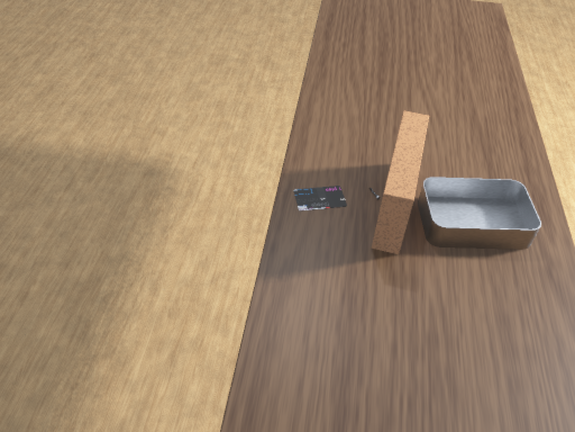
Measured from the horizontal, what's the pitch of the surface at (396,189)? 1 deg
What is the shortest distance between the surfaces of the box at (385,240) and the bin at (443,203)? 1.5 cm
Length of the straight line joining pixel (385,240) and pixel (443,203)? 16.9 cm
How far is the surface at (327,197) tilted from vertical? 90 deg
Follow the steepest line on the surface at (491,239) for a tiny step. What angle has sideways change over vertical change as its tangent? 0 deg
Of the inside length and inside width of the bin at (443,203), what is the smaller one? 11.7 cm
